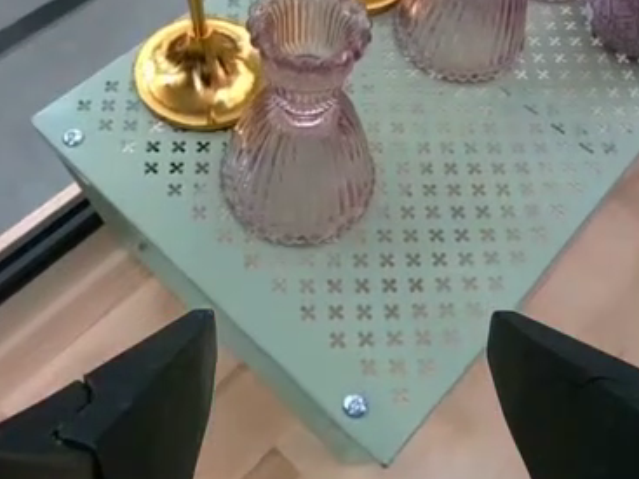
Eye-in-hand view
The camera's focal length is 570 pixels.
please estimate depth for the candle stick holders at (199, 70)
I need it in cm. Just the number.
25.5
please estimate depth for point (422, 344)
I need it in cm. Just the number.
22.5
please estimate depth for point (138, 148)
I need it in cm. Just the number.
25.3
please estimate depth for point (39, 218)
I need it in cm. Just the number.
36.6
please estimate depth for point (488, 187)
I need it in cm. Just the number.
25.8
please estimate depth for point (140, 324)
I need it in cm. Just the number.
35.7
